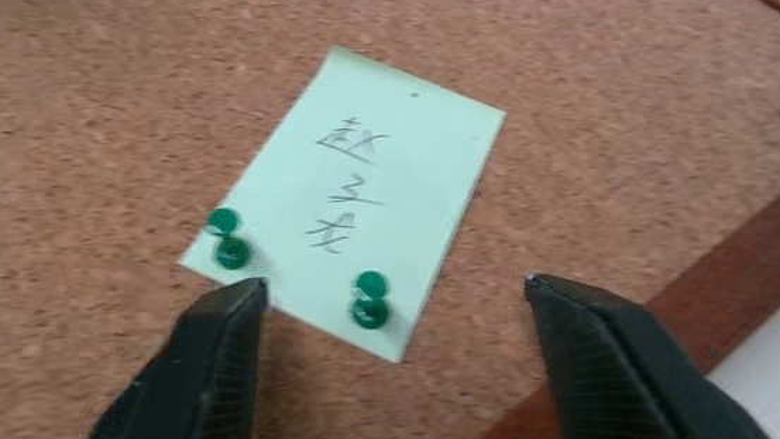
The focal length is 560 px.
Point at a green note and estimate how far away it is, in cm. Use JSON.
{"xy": [358, 195], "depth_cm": 13.1}
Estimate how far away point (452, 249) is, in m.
0.126
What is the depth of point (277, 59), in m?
0.153
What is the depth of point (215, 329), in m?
0.083
